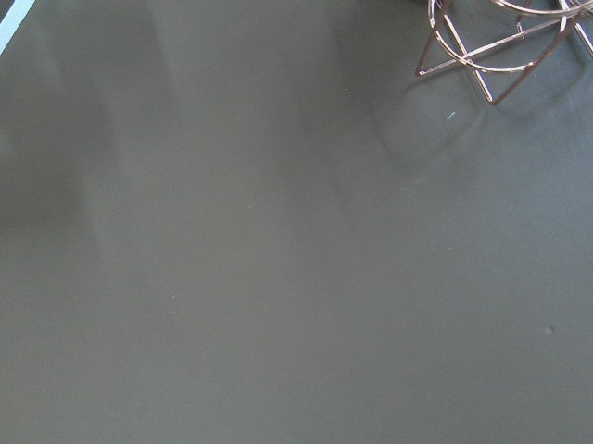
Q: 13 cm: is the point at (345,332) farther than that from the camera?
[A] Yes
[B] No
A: A
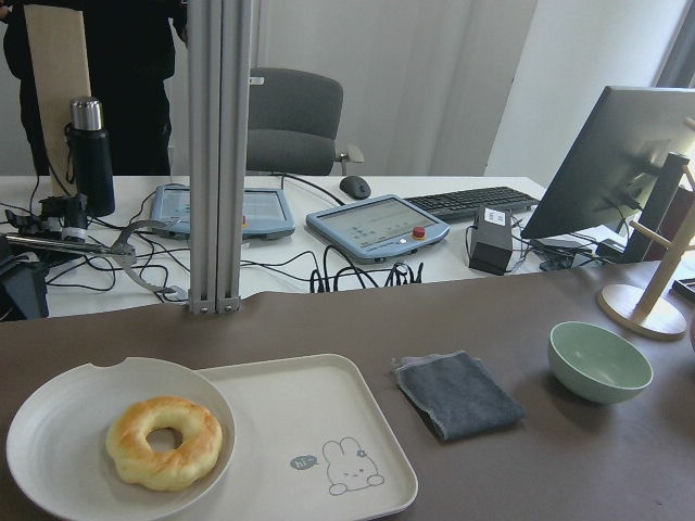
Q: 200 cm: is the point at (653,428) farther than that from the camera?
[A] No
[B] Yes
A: A
